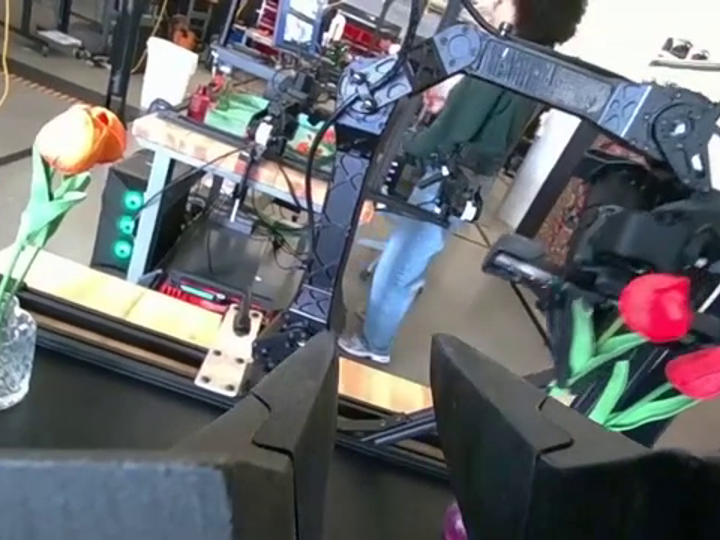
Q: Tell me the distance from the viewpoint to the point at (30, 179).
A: 2.71 metres.
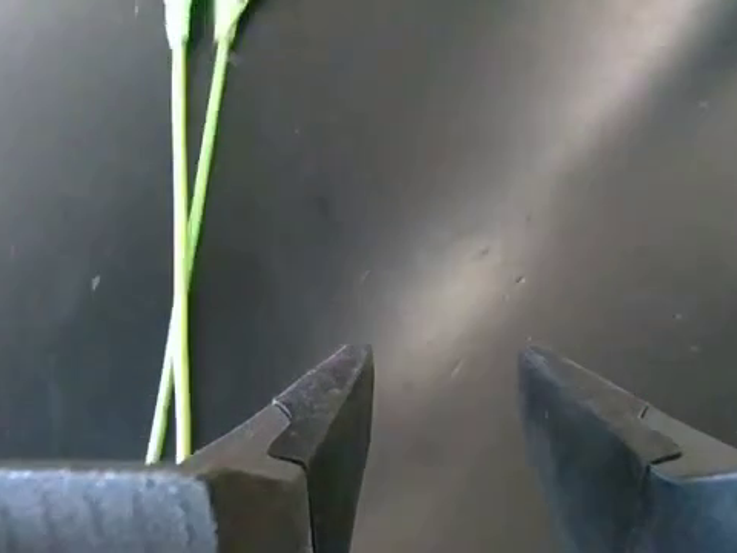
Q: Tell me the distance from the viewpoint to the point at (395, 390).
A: 0.21 metres.
